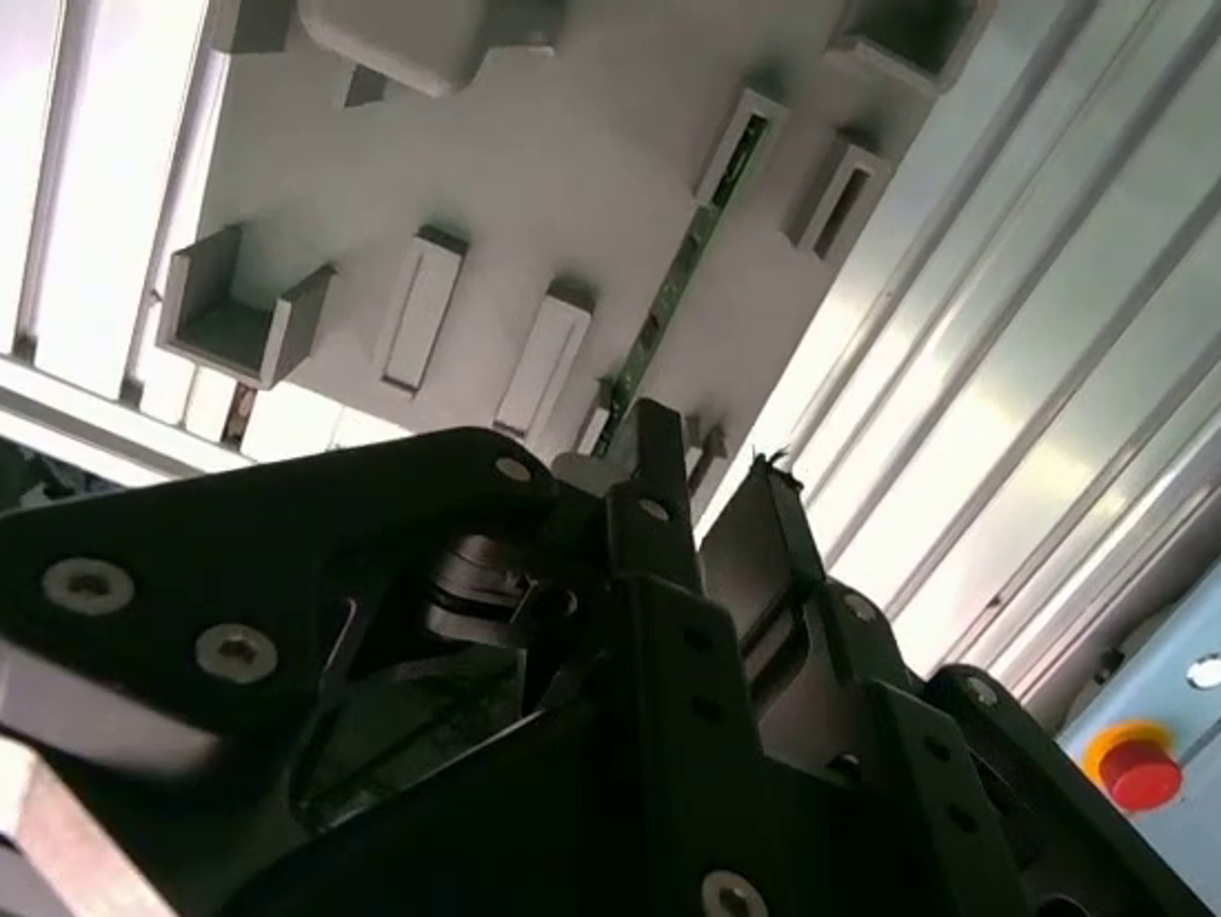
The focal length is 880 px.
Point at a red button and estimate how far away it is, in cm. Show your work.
Location: (1139, 776)
Edges: (1114, 746), (1165, 805)
Size in the image = √((1165 − 1114)² + (805 − 746)²) = 78 px
Physical size ≈ 3.1 cm
Depth = focal length × physical size / size in the image = 880 × 3.1 / 78 = 35.0 cm
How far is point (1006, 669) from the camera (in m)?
0.400
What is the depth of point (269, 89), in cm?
27.6
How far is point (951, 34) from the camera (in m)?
0.240
